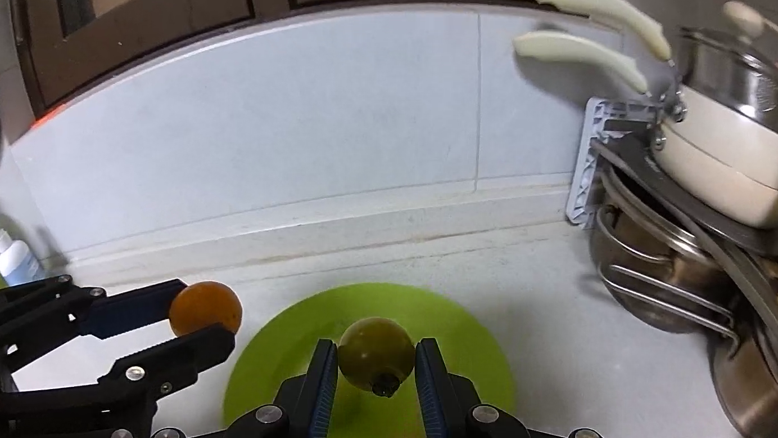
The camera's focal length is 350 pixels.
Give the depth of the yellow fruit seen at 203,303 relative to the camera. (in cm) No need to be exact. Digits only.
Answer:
13
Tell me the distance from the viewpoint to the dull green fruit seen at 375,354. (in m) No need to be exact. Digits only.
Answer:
0.11
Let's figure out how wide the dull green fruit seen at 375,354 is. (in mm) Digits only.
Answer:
27
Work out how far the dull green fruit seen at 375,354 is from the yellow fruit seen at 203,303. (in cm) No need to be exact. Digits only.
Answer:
8
